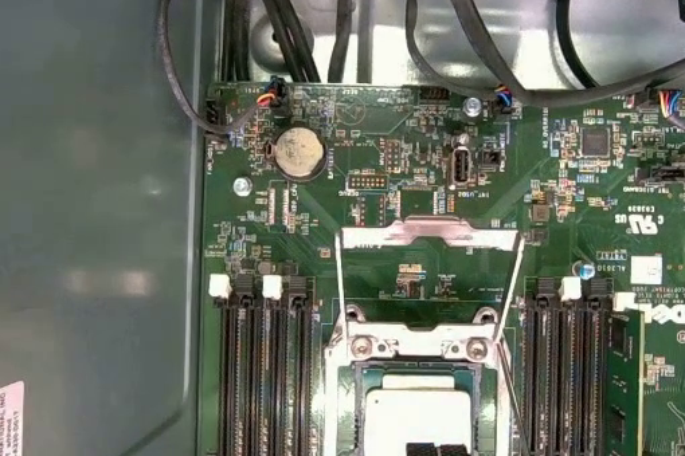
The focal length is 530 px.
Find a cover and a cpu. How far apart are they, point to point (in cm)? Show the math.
Cover: pixel (431, 230), depth ≈ 21.8 cm
Cpu: pixel (417, 419), depth ≈ 20.9 cm
Offset across the image ≈ 7.5 cm
Depth offset = 21.8 − 20.9 = 0.9 cm
Straight-line distance = √(offset across the image² + depth offset²) = √(7.5² + 0.9²) = 7.6 cm
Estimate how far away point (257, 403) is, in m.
0.215
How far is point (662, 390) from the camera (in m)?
0.219
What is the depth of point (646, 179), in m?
0.218
